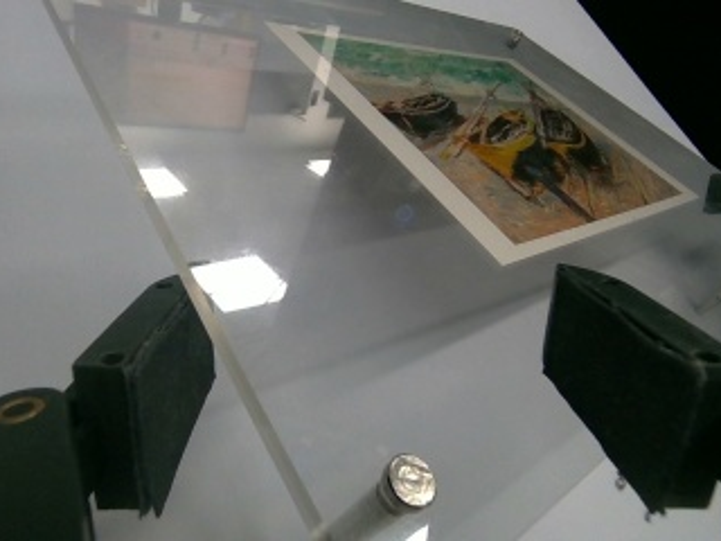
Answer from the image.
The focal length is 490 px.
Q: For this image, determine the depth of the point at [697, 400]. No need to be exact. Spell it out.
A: Seven centimetres.
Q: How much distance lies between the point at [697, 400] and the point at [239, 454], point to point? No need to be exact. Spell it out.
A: Eleven centimetres.
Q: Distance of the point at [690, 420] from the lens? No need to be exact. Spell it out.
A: Seven centimetres.
